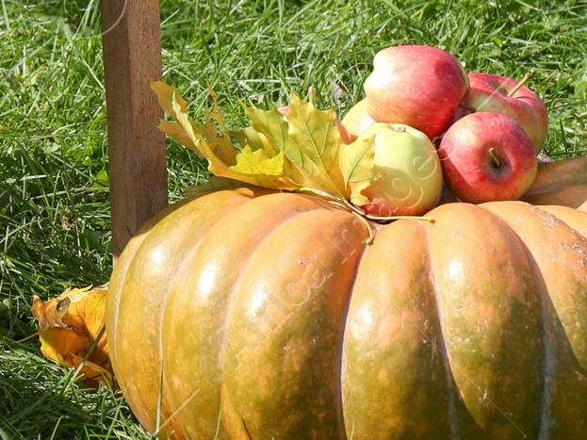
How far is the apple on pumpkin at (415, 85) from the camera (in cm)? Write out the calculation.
Edge pixels: (363, 89), (467, 89)
Physical span: about 6.8 cm
Span in the image = 467 - 363 = 104 px
Focal length: about 5940 px
Depth = focal length * physical span / span in the image = 5940 * 6.8 / 104 = 388.4 cm
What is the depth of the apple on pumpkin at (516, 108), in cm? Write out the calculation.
Edge pixels: (467, 79), (548, 127)
Physical span: about 6.3 cm
Span in the image = sqrt((548 - 467)^2 + (127 - 79)^2) = 94 px
Depth = focal length * physical span / span in the image = 5940 * 6.3 / 94 = 398.1 cm
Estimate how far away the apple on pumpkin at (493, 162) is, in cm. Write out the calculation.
Edge pixels: (439, 156), (537, 156)
Physical span: about 6.3 cm
Span in the image = 537 - 439 = 98 px
Depth = focal length * physical span / span in the image = 5940 * 6.3 / 98 = 381.9 cm
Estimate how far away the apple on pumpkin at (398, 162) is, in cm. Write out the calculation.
Edge pixels: (342, 168), (441, 168)
Physical span: about 6.5 cm
Span in the image = 441 - 342 = 99 px
Depth = focal length * physical span / span in the image = 5940 * 6.5 / 99 = 390.0 cm
